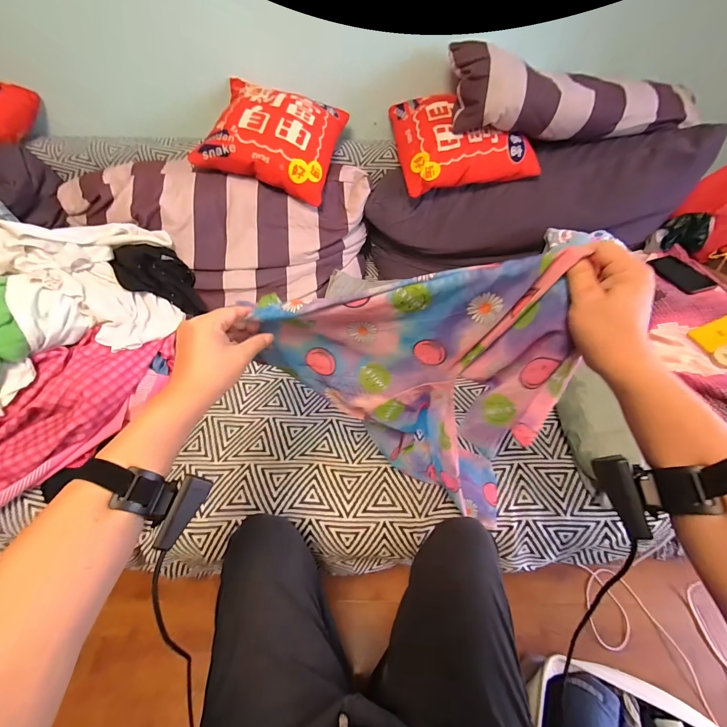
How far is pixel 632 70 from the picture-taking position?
1295 millimetres

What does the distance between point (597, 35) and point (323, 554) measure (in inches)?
81.52

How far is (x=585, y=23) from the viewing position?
134.2 cm

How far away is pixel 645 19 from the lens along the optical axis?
1.216 meters

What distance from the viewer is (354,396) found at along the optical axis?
0.529m

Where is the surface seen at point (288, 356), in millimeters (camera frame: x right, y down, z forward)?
(-114, -10, 512)

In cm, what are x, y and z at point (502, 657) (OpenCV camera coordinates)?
(19.0, 40.2, 46.0)

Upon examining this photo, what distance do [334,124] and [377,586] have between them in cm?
129.6

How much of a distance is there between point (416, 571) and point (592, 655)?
0.607 m

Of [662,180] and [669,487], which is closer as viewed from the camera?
[669,487]

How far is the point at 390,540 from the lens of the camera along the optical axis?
0.658 m

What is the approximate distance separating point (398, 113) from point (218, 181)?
1.819 ft

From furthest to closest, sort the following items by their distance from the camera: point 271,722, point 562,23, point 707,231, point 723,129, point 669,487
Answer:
point 562,23, point 707,231, point 723,129, point 271,722, point 669,487

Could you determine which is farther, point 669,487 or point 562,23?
point 562,23

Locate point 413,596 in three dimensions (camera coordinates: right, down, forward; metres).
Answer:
(0.086, 0.400, 0.577)

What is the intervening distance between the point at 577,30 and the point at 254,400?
192.1 centimetres

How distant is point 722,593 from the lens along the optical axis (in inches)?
9.70

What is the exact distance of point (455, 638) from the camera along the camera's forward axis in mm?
472

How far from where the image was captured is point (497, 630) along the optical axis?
1.560 feet

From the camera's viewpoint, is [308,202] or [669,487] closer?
[669,487]

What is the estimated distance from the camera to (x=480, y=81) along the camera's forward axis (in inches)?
31.76

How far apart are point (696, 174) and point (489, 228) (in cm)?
47.4

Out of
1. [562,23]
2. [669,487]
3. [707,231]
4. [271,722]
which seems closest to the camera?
[669,487]
